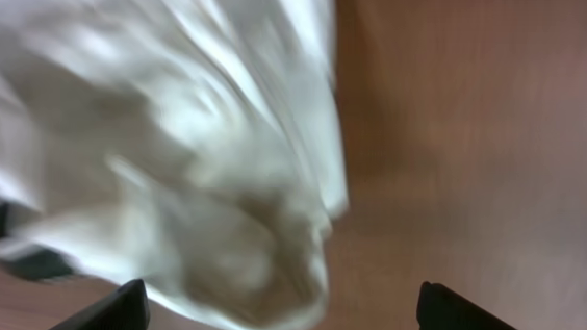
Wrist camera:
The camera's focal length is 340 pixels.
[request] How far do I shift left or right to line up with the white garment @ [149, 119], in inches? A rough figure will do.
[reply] 3in left
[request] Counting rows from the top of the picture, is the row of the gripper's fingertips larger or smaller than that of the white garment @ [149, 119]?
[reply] larger
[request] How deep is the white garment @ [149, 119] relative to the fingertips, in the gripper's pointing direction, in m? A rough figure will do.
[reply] 0.13m
